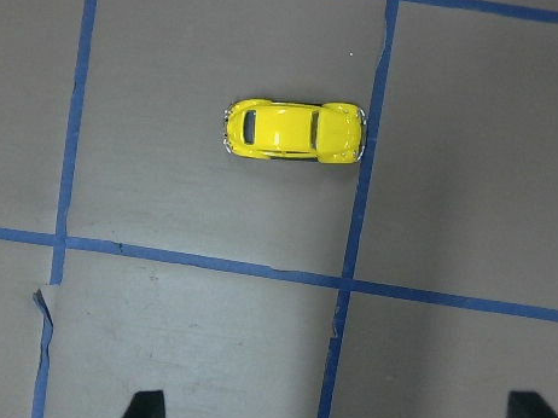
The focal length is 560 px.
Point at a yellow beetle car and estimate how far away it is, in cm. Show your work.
Location: (262, 128)
Edges: (224, 128), (364, 134)
Size in pixels = √((364 - 224)² + (134 - 128)²) = 140 px
True size ≈ 11.0 cm
Distance from the camera = focal length × true size / size in pixels = 560 × 11.0 / 140 = 44.0 cm
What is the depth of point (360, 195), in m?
0.463
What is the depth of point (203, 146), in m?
0.462
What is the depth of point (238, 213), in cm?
46.6
